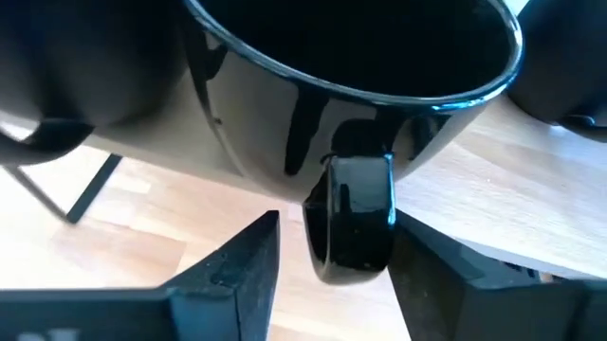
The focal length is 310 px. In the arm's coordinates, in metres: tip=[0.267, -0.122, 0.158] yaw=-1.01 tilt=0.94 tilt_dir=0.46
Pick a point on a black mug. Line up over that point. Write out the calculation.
Black mug: pixel (313, 89)
Where the gripper would land: (332, 222)
Error right in the picture ≈ -0.015 m
Error up in the picture ≈ 0.007 m
Picture right, in the arm's axes = (cos(yaw), sin(yaw)) = (cos(-1.01), sin(-1.01)) = (0.532, -0.847)
Picture up, in the arm's axes = (-sin(yaw), cos(yaw)) = (0.847, 0.532)
Move = error right × picture right + error up × picture up = -0.015 × (0.532, -0.847) + 0.007 × (0.847, 0.532) = (-0.002, 0.016) m
New position = tip + move = (0.267, -0.122) + (-0.002, 0.016) = (0.265, -0.106) m
Distance to move = √((-0.002)² + 0.016²) = 0.016 m
Lined up already (within 0.02 m)? 0.016 < 0.02, so yes
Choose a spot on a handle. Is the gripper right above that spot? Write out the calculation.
Handle: pixel (60, 134)
Where the gripper would land: (332, 222)
Error right in the picture ≈ -0.104 m
Error up in the picture ≈ 0.030 m
Picture right, in the arm's axes = (cos(yaw), sin(yaw)) = (cos(-1.01), sin(-1.01)) = (0.532, -0.847)
Picture up, in the arm's axes = (-sin(yaw), cos(yaw)) = (0.847, 0.532)
Move = error right × picture right + error up × picture up = -0.104 × (0.532, -0.847) + 0.030 × (0.847, 0.532) = (-0.030, 0.104) m
New position = tip + move = (0.267, -0.122) + (-0.030, 0.104) = (0.237, -0.018) m
Distance to move = √((-0.030)² + 0.104²) = 0.108 m
Lined up (within 0.02 m)? 0.108 ≥ 0.02, so no
